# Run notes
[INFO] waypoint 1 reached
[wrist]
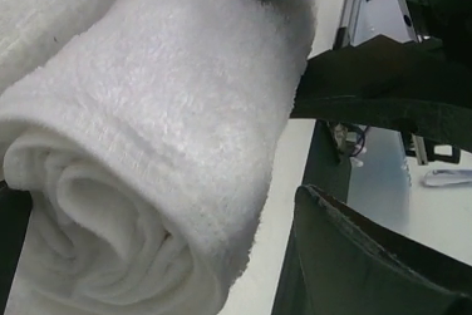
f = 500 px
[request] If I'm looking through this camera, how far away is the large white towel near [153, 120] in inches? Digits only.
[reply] 5.1
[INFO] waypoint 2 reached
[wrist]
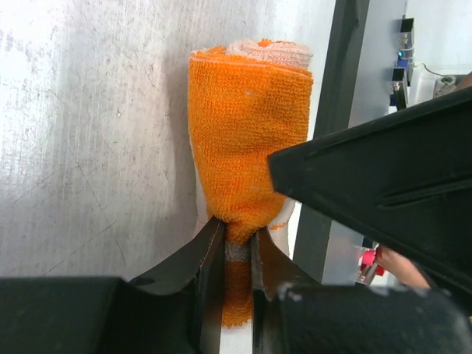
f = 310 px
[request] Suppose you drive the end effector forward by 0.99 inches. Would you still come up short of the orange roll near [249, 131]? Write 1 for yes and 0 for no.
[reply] 0
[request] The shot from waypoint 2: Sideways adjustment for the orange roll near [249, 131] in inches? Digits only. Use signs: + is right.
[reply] +0.2
